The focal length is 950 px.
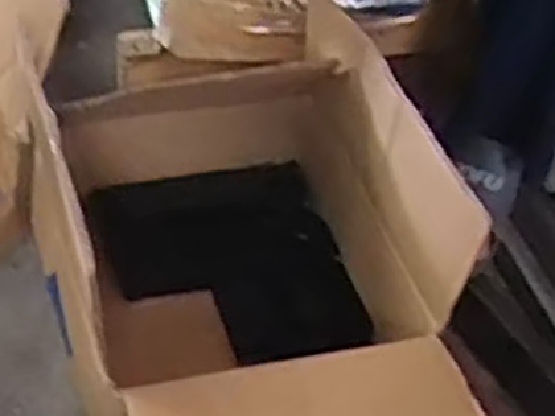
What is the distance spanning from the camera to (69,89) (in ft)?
4.022

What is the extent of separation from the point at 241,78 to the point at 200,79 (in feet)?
0.133

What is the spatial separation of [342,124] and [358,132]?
0.030 m

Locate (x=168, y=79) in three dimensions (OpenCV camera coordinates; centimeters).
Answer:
(-10.8, -12.5, 95.6)

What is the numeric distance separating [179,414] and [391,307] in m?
0.290

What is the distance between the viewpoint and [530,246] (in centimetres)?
102.4

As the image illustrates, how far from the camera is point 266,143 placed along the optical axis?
1017 millimetres

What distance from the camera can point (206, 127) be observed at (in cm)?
100.1

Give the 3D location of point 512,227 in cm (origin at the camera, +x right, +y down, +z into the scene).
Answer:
(24.1, 2.3, 102.3)

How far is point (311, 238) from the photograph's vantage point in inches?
38.32

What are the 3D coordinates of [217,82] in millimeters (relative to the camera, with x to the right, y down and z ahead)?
(-59, -120, 943)

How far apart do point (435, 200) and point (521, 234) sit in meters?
0.298

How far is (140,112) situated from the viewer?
0.983m

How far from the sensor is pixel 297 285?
0.971m

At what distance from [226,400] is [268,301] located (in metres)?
0.297

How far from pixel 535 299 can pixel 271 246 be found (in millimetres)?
275

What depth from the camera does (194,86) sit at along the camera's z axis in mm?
952

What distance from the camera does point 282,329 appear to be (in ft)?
3.225
